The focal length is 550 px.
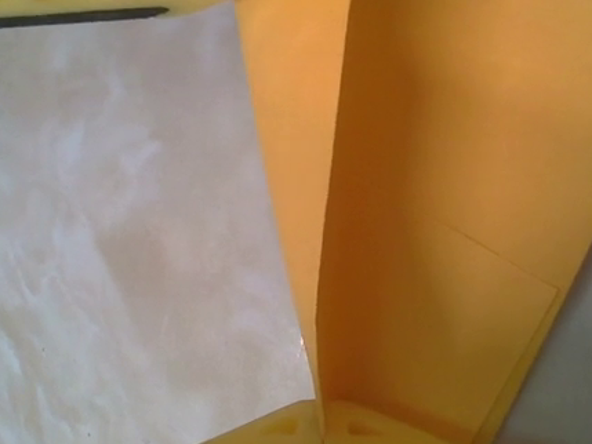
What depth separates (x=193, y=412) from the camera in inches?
4.64

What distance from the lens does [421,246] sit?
8.2cm

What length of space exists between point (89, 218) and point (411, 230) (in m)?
0.092

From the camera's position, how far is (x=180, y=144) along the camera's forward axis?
120 mm

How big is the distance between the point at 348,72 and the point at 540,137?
29 mm

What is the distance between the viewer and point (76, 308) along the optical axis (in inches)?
5.71

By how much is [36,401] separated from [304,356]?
0.324 feet

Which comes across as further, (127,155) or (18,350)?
(18,350)

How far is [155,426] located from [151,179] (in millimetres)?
57

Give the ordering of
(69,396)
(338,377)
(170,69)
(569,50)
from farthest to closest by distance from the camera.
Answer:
1. (69,396)
2. (170,69)
3. (338,377)
4. (569,50)

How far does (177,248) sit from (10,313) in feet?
0.259

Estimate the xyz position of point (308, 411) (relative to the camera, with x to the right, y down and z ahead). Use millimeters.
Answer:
(2, 30, 85)

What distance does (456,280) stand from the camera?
0.262 feet

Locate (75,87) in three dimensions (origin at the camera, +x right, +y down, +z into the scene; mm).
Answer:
(-58, -35, 145)

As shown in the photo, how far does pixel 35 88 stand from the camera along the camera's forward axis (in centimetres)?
15.7

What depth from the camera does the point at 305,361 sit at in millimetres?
100

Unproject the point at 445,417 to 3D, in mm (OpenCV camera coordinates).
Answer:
(23, 30, 82)

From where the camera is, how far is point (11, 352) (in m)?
0.166

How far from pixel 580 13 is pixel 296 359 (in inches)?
2.85

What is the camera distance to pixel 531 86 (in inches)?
2.83

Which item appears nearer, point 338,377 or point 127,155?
point 338,377

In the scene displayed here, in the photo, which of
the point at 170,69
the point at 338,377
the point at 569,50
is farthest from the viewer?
the point at 170,69

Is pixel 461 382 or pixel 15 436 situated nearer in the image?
pixel 461 382
